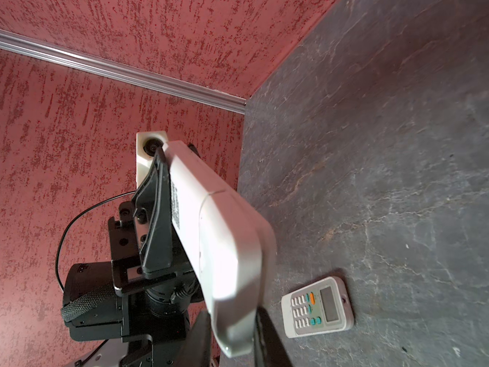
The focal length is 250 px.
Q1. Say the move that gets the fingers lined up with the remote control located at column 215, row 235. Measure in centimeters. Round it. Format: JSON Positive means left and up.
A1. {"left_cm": 0, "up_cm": 3}

